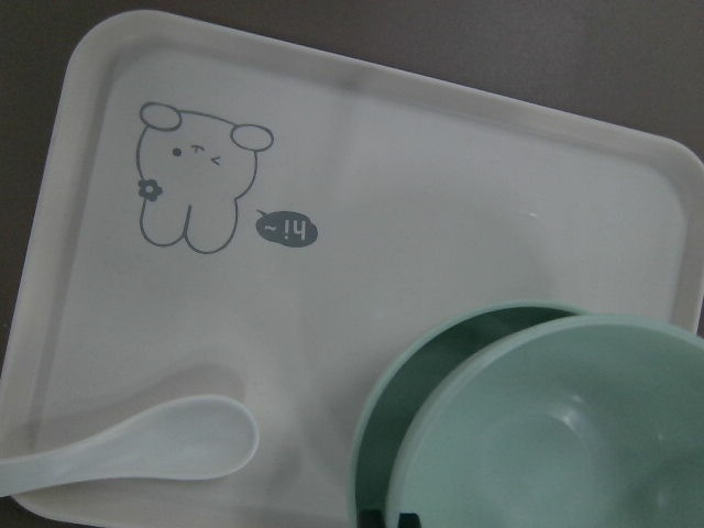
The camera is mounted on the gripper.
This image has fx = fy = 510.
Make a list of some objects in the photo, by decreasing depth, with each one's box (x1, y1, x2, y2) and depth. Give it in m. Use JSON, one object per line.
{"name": "white tray", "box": [0, 12, 704, 528], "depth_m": 0.234}
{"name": "white spoon", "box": [0, 395, 258, 496], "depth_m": 0.219}

